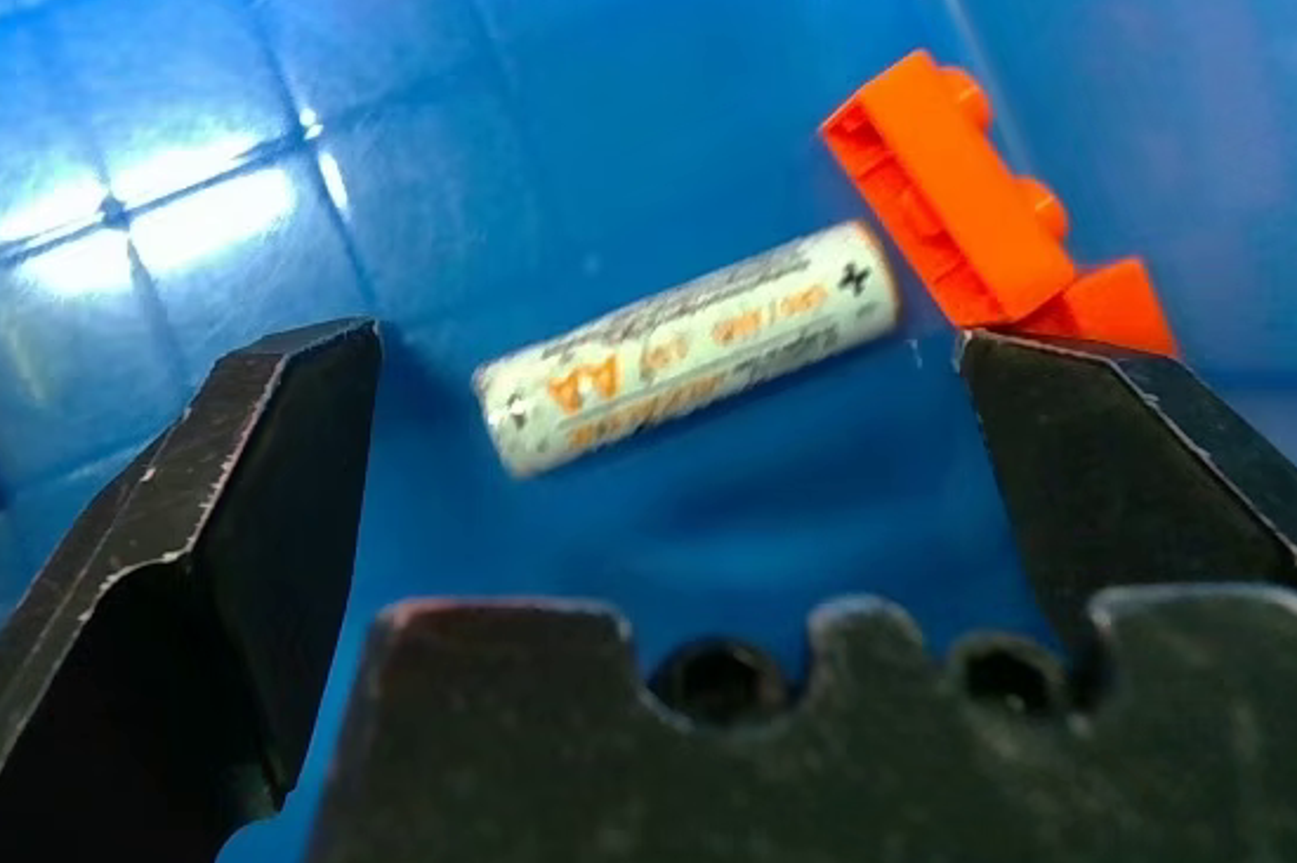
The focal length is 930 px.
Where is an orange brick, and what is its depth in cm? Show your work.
Position in the image: (939, 199)
Edge pixels: (876, 79), (1036, 307)
Size in the image = √((1036 − 876)² + (307 − 79)²) = 279 px
Actual size ≈ 2.9 cm
Distance from the camera = focal length × actual size ÷ size in the image = 930 × 2.9 ÷ 279 = 9.7 cm
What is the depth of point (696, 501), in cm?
10.7
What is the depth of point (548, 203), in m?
0.111
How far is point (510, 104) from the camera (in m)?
0.112
